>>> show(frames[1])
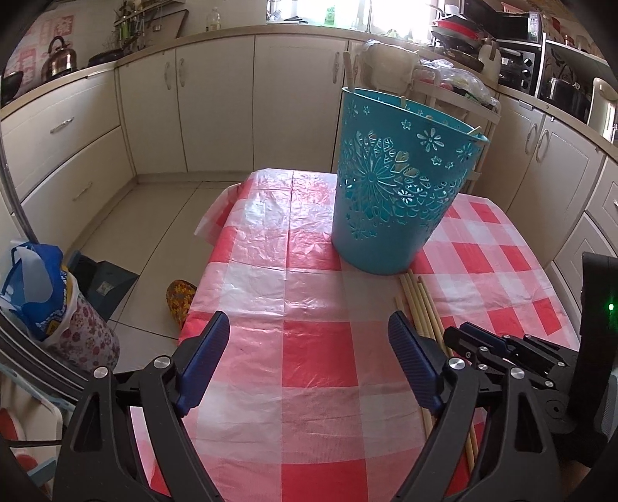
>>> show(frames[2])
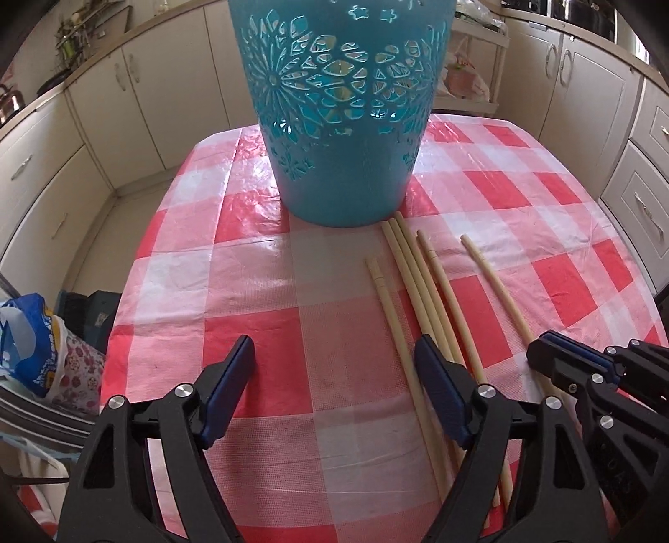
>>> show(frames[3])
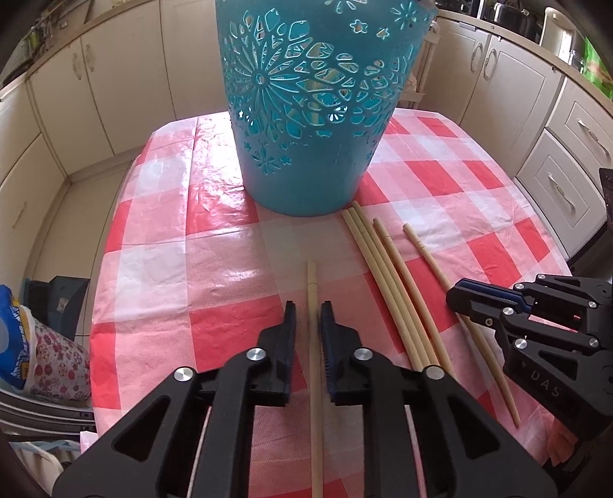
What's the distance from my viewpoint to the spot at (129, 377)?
9.2 cm.

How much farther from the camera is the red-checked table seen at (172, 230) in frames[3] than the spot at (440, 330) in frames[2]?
3.3 cm.

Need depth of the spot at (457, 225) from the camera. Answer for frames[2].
17.0 cm.

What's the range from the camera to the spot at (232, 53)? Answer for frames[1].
68.5 cm.

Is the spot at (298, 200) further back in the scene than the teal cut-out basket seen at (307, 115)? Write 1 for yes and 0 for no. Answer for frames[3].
1

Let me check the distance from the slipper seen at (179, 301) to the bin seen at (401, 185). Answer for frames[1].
59.9 cm.

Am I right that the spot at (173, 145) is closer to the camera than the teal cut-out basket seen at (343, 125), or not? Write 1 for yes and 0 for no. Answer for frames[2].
0

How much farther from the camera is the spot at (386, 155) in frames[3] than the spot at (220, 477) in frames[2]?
15.2 cm.

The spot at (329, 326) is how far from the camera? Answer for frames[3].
10.0 cm.

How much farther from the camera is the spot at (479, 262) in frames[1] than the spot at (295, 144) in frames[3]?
14.2 cm.

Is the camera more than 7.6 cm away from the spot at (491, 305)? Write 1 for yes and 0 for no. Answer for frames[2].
1

